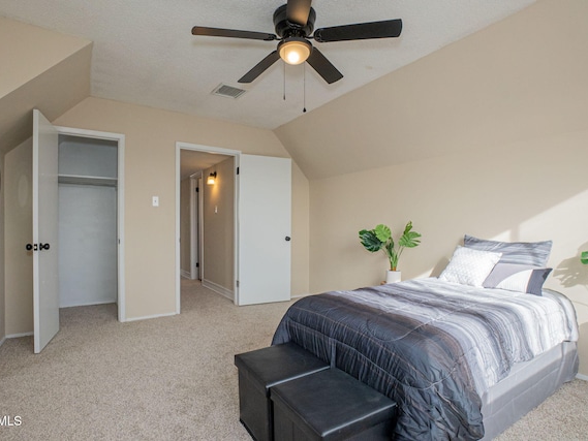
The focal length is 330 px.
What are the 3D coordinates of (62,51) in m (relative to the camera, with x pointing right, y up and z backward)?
(-1.72, 1.26, -2.40)

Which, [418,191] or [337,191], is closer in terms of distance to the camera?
[418,191]

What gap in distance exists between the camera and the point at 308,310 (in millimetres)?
2178

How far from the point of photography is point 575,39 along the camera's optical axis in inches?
85.1

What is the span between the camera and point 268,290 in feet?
15.4

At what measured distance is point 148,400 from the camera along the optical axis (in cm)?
213

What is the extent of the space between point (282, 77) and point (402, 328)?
2.47m

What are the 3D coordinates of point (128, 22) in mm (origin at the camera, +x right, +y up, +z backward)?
(-1149, 1376, -2259)

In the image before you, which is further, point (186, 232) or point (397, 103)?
point (186, 232)

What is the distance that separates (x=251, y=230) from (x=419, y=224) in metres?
2.14

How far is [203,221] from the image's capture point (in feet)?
20.0

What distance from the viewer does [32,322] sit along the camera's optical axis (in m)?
3.33

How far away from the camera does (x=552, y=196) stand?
8.87 feet

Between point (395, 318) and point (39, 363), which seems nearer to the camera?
point (395, 318)

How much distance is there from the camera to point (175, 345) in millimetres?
3054

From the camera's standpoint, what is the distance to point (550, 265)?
106 inches

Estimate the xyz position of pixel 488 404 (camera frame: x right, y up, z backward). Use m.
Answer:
(0.98, -0.93, -1.72)

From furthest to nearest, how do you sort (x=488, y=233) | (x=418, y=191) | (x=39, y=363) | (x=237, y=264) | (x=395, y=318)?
(x=237, y=264)
(x=418, y=191)
(x=488, y=233)
(x=39, y=363)
(x=395, y=318)

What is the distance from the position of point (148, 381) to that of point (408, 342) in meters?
1.89

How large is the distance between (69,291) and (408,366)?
4.63m

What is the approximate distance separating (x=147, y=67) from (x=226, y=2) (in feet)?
4.02

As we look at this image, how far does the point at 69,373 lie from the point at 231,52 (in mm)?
2807

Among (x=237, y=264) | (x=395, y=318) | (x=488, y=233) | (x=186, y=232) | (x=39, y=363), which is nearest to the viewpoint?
(x=395, y=318)
